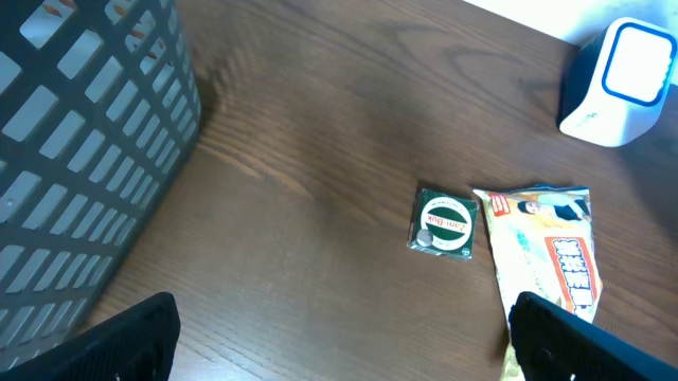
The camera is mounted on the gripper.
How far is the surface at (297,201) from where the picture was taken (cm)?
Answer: 37.4 cm or so.
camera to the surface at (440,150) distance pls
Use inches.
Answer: Around 16.2 in.
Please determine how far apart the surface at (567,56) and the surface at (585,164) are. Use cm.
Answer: About 16.3 cm apart.
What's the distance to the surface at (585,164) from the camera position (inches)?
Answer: Approximately 16.9 in.
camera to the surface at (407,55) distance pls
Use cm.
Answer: Somewhere near 44.7 cm.
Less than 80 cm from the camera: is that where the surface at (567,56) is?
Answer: Yes.
